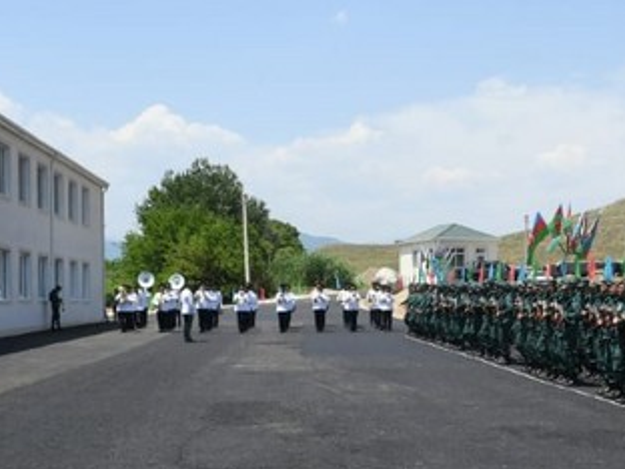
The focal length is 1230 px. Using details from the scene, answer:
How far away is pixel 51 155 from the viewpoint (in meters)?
49.9

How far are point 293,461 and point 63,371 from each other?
42.9 ft

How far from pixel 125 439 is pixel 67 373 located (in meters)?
10.5

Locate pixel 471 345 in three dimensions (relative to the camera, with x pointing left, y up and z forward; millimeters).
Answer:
(-4481, -3125, 34345)

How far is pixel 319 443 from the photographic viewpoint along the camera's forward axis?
1277 cm

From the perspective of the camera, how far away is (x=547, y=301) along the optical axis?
23662mm

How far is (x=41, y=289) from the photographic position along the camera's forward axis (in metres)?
47.3

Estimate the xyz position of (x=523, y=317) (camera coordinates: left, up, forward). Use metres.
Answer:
(-4.50, -1.77, 25.95)

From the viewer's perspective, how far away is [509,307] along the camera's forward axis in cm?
2834

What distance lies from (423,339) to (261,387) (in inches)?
890

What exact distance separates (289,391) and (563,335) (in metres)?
6.02

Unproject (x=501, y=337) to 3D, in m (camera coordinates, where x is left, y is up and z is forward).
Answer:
(-4.60, -2.50, 29.64)

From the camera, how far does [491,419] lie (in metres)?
15.3

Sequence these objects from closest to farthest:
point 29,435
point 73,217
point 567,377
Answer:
point 29,435, point 567,377, point 73,217

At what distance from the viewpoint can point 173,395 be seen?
1839cm

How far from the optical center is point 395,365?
26296 millimetres

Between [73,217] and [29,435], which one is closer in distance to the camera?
[29,435]

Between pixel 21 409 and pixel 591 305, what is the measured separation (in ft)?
31.2

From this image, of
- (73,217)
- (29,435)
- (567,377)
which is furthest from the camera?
(73,217)

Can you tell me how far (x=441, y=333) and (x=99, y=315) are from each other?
81.1 ft

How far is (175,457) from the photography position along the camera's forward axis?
460 inches

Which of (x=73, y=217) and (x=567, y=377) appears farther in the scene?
(x=73, y=217)
